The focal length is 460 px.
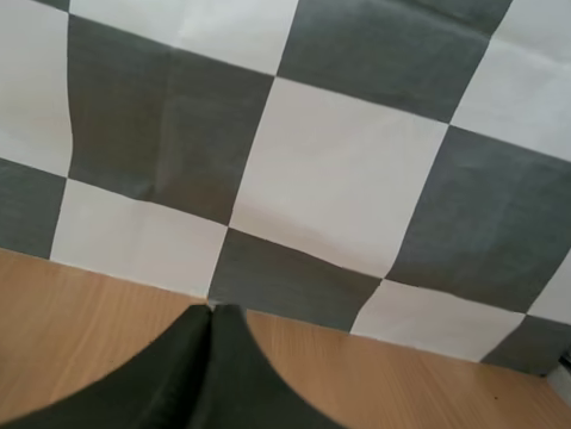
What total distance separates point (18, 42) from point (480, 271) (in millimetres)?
449

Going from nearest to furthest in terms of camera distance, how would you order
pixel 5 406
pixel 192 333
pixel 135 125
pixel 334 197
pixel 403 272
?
pixel 192 333 < pixel 5 406 < pixel 135 125 < pixel 334 197 < pixel 403 272

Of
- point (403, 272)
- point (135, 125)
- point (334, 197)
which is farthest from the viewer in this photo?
point (403, 272)

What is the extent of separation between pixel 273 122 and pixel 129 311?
0.678 ft

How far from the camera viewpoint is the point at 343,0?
0.334 m

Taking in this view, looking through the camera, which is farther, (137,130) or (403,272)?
(403,272)

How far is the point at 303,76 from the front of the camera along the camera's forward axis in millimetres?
354

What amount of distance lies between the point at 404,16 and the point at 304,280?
0.829ft

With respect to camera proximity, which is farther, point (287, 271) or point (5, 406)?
point (287, 271)

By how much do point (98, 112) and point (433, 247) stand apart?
1.050ft

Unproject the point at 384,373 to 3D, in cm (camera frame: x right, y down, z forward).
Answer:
(9.3, 15.1, 44.7)

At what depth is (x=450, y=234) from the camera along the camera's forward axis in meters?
0.431

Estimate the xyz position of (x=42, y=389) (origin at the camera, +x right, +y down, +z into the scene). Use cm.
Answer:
(-16.2, 11.7, 30.5)

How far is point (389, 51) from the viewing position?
35.5 centimetres

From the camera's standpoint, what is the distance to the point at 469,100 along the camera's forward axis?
0.385 m

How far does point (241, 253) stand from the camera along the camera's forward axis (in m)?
0.444

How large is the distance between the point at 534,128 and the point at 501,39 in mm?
85

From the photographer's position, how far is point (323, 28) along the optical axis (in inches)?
13.37

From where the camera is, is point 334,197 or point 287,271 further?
point 287,271

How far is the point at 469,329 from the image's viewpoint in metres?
0.490

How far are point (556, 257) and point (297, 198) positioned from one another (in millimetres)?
258

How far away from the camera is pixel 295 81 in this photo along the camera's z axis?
0.355 metres

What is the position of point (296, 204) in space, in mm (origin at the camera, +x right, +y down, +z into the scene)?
(9, -9, 411)
